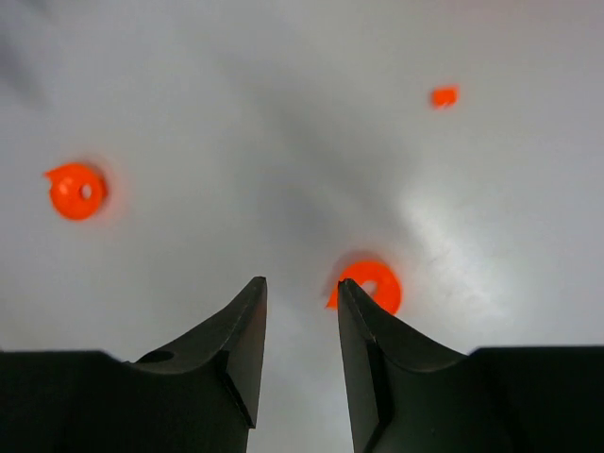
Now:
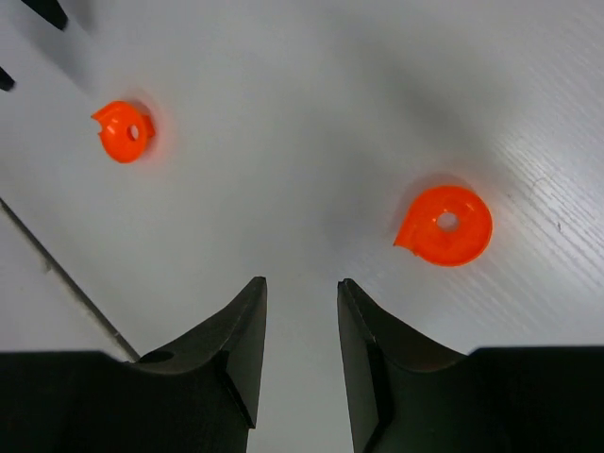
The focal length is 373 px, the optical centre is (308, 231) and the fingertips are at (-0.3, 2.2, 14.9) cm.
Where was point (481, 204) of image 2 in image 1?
[394, 277]
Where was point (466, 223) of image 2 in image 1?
[383, 291]
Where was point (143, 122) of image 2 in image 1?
[98, 183]
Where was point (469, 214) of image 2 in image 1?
[385, 284]
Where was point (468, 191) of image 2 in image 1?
[383, 266]
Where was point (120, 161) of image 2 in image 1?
[70, 218]
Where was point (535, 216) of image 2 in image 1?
[432, 289]
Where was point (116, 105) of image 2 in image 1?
[71, 166]
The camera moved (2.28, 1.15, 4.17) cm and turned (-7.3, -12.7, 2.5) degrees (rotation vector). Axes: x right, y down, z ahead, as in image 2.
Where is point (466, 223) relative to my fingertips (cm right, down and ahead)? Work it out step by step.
Match in image 1: (383, 291)
Lens distortion: small, but the shift is too small to rely on once the turn is undone
Depth by eye ~ 21.2 cm
Right of the camera = (x - centre x) * depth / focal length = (466 - 308) * 21.2 / 373 = 9.0 cm
Down from the camera = (y - centre y) * depth / focal length = (223 - 231) * 21.2 / 373 = -0.5 cm
Offset = (right, down, depth) - fingertips = (9.0, -0.5, 21.2) - (-0.3, 2.2, 14.9) = (9.3, -2.7, 6.3) cm
Would closing now pinch that exact spot? no
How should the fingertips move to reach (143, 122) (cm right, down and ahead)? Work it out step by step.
Match in image 1: (98, 183)
Lens distortion: small
Corrected for the turn = (98, 183) rotated by (7.3, 12.7, -2.5) degrees = (190, 147)
Disparity in x = 190 - 143 = 47 px
Pixels from centre = 190 - 308 = -118 px
Depth = (focal length * move right - pixels from centre * move ahead) / disparity = (373 * 2.28 - (-118) * 4.17) / 47 = (850.44 - (-492.06)) / 47 = 1342.5 / 47 = 28.6 cm
Right of the camera = (x - centre x) * depth / focal length = (143 - 308) * 28.6 / 373 = -12.7 cm
Down from the camera = (y - centre y) * depth / focal length = (122 - 231) * 28.6 / 373 = -8.4 cm
Offset = (right, down, depth) - fingertips = (-12.7, -8.4, 28.6) - (-0.3, 2.2, 14.9) = (-12.4, -10.6, 13.7) cm
Would closing now pinch that exact spot? no
